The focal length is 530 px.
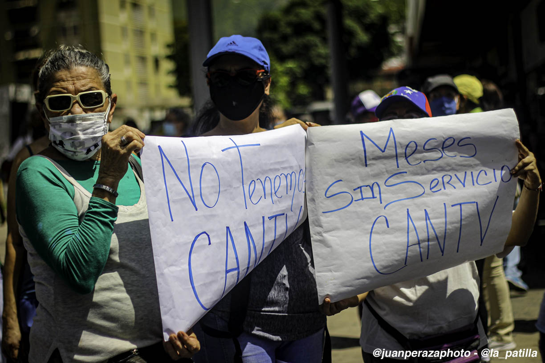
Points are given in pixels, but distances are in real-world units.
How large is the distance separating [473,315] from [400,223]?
1.63 ft

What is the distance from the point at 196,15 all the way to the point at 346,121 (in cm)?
259

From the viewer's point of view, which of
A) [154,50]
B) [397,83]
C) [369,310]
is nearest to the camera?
[369,310]

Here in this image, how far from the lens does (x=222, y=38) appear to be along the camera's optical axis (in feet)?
7.53

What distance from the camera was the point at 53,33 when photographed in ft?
64.2

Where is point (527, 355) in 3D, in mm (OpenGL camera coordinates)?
(1861, -1267, -3881)

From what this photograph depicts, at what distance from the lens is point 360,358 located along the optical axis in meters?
4.18

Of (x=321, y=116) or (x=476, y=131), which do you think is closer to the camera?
(x=476, y=131)

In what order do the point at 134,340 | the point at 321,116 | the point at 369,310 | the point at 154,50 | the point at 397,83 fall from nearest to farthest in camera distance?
the point at 134,340 → the point at 369,310 → the point at 397,83 → the point at 321,116 → the point at 154,50

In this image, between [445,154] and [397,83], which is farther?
[397,83]

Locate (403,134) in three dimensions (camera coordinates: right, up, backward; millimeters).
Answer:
(521, 189, -2121)

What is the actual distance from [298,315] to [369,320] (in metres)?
0.37

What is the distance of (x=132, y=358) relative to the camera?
6.01 feet

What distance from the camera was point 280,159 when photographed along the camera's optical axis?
2.11 metres

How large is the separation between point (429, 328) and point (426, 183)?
0.58m

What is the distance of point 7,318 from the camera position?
2410mm

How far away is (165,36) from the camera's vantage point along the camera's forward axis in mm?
27984

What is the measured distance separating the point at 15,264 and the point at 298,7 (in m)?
38.0

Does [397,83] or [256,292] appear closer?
[256,292]

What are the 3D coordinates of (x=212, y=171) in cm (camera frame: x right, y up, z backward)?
(-22, 4, -196)

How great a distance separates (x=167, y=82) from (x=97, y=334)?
35478 millimetres

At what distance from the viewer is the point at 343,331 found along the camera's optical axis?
486 cm

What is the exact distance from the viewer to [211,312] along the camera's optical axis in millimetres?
2072
